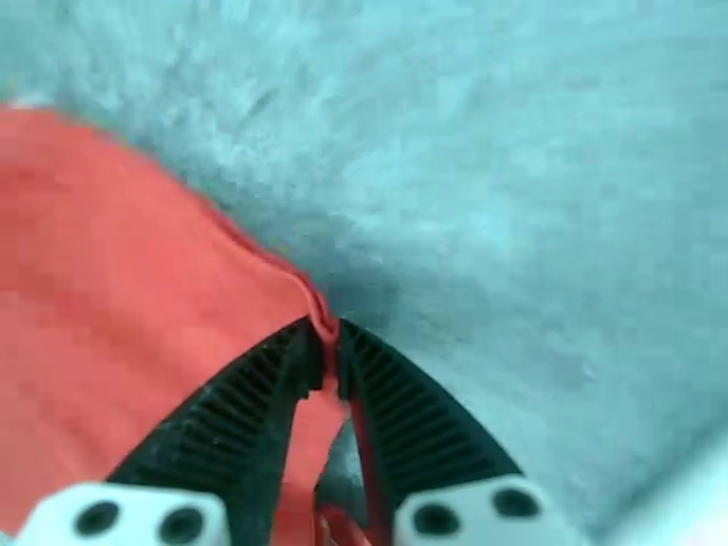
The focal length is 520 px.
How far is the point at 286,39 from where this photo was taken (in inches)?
4.57

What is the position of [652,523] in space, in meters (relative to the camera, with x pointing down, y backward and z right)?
(0.092, -0.184, 0.105)

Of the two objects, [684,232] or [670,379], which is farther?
[670,379]

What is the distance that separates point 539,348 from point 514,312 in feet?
0.05

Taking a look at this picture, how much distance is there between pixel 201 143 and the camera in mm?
130

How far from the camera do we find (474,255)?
5.58 inches

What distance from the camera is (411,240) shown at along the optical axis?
140 mm

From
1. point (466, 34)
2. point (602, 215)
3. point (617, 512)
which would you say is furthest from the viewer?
point (617, 512)

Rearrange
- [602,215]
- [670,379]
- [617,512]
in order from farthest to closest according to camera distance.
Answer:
[617,512] → [670,379] → [602,215]

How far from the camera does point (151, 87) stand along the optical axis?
4.85 inches

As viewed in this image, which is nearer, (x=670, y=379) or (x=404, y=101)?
(x=404, y=101)

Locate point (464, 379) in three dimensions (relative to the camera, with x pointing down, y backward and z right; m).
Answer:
(0.036, -0.164, 0.034)

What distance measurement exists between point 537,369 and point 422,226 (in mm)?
62

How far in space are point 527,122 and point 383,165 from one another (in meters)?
0.04

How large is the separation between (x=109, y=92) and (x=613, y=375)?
6.39 inches

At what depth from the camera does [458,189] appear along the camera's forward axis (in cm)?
13.2

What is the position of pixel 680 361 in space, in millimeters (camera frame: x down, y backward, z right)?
(29, -158, 98)

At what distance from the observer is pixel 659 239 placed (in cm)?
13.7

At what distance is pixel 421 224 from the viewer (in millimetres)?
138

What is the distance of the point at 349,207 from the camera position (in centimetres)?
13.6

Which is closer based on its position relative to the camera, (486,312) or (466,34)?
(466,34)

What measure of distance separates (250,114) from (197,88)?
0.01 meters
